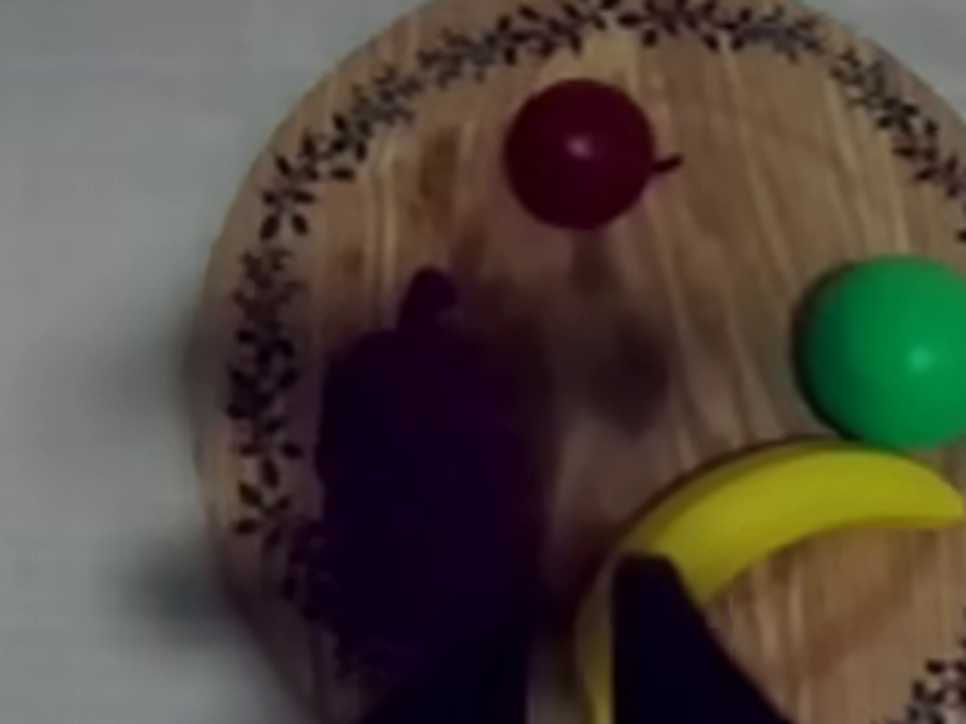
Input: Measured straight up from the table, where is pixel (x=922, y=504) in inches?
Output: 1.1in.
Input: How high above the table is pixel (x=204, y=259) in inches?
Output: 0.0in.
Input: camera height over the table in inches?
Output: 15.0in.
